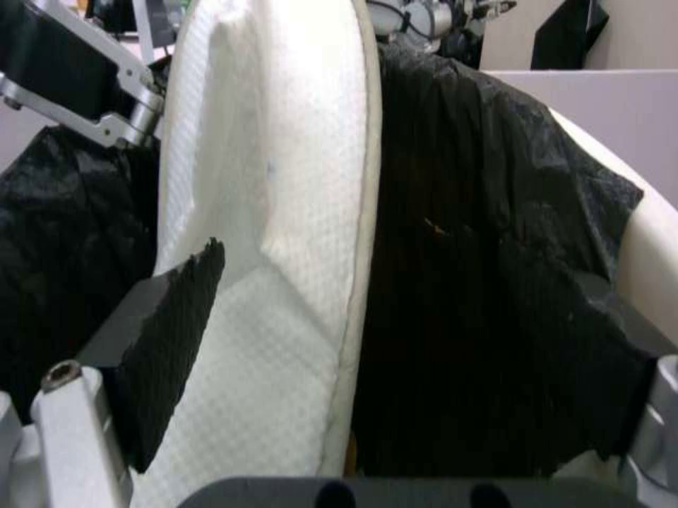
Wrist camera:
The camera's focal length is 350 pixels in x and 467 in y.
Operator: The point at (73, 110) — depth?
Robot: approximately 20.6 cm
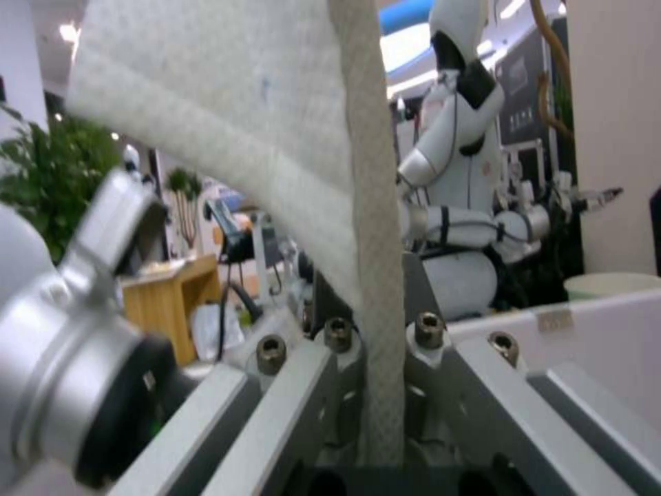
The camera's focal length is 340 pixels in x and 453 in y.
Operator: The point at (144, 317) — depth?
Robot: approximately 182.1 cm
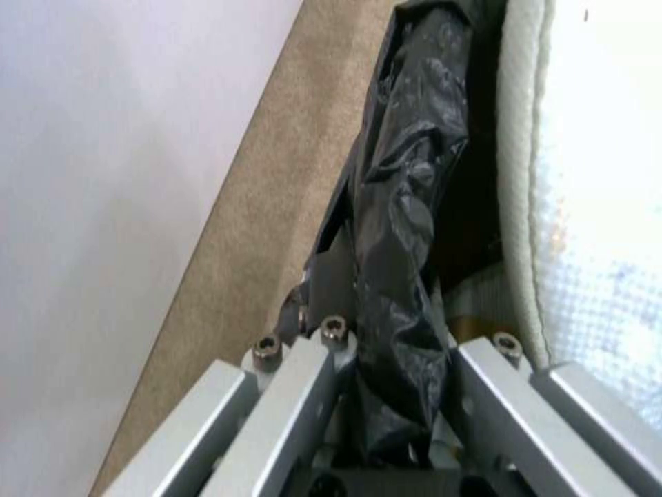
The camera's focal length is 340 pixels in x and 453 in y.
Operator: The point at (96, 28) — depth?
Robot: approximately 25.4 cm
